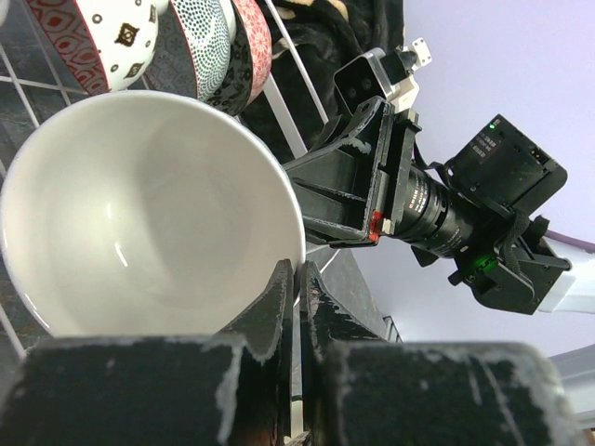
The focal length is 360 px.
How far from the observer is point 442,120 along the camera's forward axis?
2.238 feet

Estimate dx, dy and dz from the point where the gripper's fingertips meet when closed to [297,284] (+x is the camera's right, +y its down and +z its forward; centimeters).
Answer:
(0.0, 0.3, -2.0)

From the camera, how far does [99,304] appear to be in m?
0.16

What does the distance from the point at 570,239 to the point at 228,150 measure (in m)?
0.32

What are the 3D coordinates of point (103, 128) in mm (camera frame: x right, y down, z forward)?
(-74, -35, 133)

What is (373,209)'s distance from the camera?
0.23 meters

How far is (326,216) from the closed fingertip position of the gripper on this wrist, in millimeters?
79

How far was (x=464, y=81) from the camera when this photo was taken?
65.5 centimetres

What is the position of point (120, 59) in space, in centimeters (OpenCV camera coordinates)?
(-8.8, -7.8, 17.3)

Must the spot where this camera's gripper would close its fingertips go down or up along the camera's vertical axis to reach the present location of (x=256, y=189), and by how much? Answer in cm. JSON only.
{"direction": "up", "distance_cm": 3.3}

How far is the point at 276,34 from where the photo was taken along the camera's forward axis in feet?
1.54

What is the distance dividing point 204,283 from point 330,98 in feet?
1.27

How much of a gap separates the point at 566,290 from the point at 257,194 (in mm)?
289

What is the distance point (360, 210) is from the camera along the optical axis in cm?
22.5

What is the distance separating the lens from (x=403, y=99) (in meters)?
0.28

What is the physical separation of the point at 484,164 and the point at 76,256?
0.26 meters

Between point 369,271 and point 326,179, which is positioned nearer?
point 326,179

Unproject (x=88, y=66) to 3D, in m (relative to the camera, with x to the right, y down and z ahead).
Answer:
(-0.139, -0.101, 0.232)

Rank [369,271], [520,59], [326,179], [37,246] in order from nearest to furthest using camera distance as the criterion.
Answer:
[37,246]
[326,179]
[520,59]
[369,271]

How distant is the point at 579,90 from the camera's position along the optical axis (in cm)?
60.0

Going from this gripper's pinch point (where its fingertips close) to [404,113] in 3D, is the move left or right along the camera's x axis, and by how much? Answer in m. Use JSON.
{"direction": "right", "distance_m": 0.070}

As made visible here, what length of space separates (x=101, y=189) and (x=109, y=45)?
0.218 feet

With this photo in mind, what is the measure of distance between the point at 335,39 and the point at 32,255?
451 mm

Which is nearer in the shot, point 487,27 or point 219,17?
point 219,17

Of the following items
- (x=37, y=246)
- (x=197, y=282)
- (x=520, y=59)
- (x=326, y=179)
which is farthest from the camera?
(x=520, y=59)

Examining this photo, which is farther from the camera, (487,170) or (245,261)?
(487,170)

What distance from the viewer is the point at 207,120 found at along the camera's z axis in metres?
0.14
